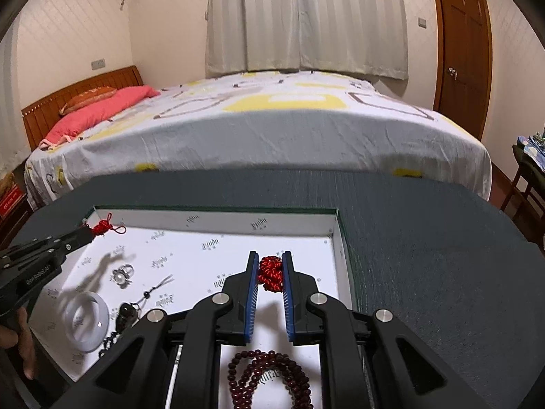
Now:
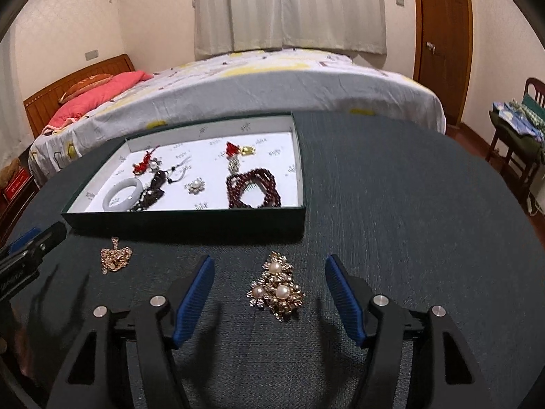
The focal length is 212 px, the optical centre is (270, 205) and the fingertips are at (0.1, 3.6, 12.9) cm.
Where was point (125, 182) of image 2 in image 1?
[88, 295]
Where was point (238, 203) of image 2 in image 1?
out of view
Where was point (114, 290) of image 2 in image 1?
out of view
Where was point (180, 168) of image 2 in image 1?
[157, 298]
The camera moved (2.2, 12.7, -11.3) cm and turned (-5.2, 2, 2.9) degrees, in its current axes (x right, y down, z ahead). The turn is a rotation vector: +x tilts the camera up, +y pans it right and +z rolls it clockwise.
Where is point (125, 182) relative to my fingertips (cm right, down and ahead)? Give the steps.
Same point in image 1: (88, 295)
Lens distortion: too large to triangulate
Depth by eye ≈ 26.4 cm
Right of the camera ≈ -21.9 cm
Down from the camera ≈ -3.5 cm
Offset = (right, down, depth) - fingertips = (-21.9, -3.5, 26.4) - (0.1, 3.6, 12.9) = (-22.0, -7.1, 13.5) cm
Between the fingers? no
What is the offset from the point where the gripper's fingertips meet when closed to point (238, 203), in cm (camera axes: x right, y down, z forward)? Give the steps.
Same point in image 1: out of view, so can't triangulate
Depth by eye ≈ 20.5 cm
Right of the camera = (x - centre x) × depth / focal length = (238 - 270) × 20.5 / 212 = -3.1 cm
Down from the camera = (y - centre y) × depth / focal length = (203 - 205) × 20.5 / 212 = -0.2 cm
Offset = (right, down, depth) - fingertips = (-3.1, -0.2, 20.5) - (0.1, 3.6, 12.9) = (-3.2, -3.8, 7.6) cm
Between the fingers? no
